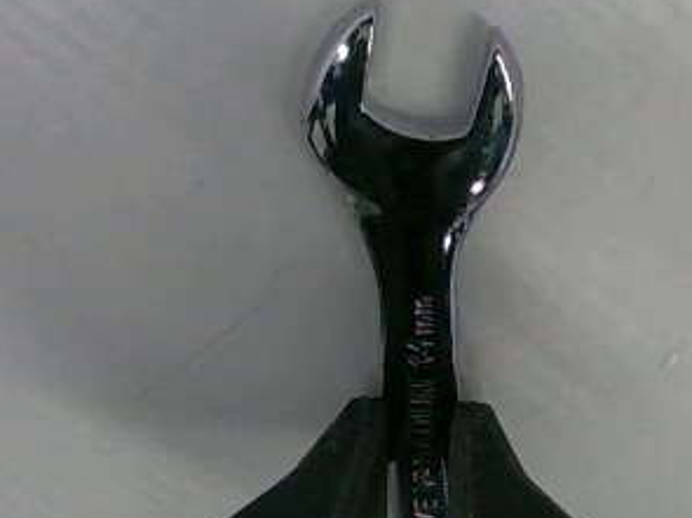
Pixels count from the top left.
depth reading for the small wrench at x=414, y=144 (inches) = 4.9
camera range to point x=404, y=390 (inches) = 5.5
d(the small wrench at x=414, y=144, point x=324, y=357) (inches) = 1.5
point x=573, y=319 depth from viewpoint (inches) = 5.6
